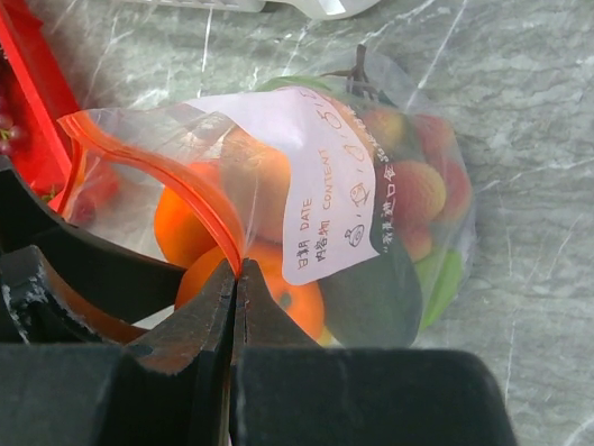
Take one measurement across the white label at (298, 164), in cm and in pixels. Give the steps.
Physical size ≈ 7.8 cm
Edge pixels: (259, 94), (353, 264)
Size in the image = √((353 - 259)² + (264 - 94)²) = 194 px
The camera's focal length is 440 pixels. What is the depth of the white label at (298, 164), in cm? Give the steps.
Distance from the camera = focal length · physical size / size in the image = 440 · 7.8 / 194 = 17.7 cm
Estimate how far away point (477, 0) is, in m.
0.320
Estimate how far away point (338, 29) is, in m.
0.358
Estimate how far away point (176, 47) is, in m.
0.415
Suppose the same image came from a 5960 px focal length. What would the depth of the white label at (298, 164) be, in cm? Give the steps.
Distance from the camera = focal length · physical size / size in the image = 5960 · 7.8 / 194 = 239.6 cm
